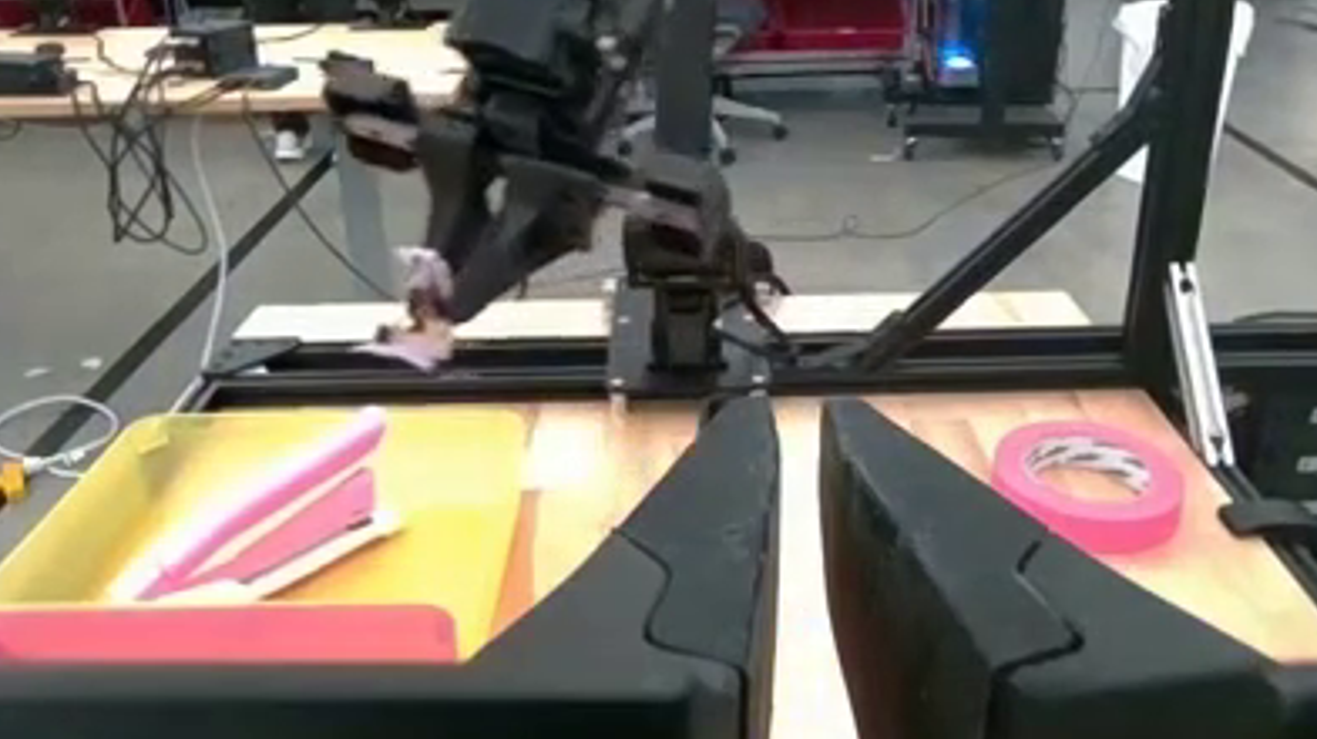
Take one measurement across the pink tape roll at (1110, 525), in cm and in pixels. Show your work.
Real size ~ 11.6 cm
Opposite edges: (992, 468), (1180, 505)
Apparent size = sqrt((1180 - 992)**2 + (505 - 468)**2) = 192 px
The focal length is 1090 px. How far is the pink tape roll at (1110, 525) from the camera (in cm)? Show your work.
Depth = focal length * real size / apparent size = 1090 * 11.6 / 192 = 65.9 cm
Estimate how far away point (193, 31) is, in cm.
211.5
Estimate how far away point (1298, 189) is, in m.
3.581
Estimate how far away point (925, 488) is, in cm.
8.2
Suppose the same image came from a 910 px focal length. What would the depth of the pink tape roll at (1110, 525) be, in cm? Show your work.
Depth = focal length * real size / apparent size = 910 * 11.6 / 192 = 55.0 cm
